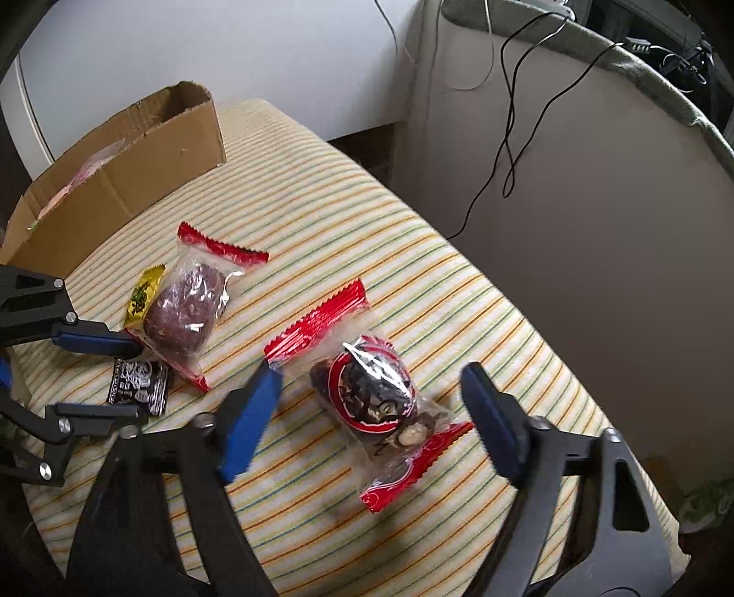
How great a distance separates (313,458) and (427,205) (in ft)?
1.924

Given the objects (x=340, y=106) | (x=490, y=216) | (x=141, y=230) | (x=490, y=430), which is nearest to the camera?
(x=490, y=430)

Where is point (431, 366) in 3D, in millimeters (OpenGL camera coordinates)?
(30, -36, -129)

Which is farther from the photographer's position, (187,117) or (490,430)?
(187,117)

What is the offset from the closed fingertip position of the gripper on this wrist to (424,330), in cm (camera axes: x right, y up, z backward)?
(2.6, 1.6, -1.0)

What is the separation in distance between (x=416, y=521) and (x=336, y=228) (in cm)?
16.3

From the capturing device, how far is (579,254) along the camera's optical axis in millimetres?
348

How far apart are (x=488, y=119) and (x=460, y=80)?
0.086 m

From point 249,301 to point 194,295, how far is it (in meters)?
0.036

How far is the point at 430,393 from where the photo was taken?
0.401 feet

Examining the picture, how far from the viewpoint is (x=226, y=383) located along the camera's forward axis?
118 mm

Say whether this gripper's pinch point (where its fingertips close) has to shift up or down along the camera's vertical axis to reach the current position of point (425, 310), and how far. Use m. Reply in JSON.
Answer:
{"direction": "up", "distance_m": 0.026}

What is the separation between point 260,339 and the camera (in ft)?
0.430

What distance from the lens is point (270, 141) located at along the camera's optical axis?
8.81 inches

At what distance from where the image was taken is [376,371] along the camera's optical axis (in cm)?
9.7

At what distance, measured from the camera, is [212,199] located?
182mm

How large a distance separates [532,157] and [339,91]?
1.080 feet

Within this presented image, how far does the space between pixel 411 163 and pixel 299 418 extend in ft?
1.915

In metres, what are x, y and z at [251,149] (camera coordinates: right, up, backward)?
(-0.106, 0.127, -0.218)

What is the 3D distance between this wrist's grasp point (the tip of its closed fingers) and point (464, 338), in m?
0.049

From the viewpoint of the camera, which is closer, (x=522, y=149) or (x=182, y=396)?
(x=182, y=396)

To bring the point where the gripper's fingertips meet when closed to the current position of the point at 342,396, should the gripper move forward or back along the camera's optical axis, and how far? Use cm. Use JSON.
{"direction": "back", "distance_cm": 3.7}

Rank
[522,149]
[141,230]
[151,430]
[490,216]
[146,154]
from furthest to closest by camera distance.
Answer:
[490,216]
[522,149]
[141,230]
[146,154]
[151,430]

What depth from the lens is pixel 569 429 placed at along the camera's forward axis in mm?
110

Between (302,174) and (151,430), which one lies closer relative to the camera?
(151,430)

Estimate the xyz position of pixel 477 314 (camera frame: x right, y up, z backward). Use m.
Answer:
(0.058, -0.013, -0.145)

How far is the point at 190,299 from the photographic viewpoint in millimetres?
107
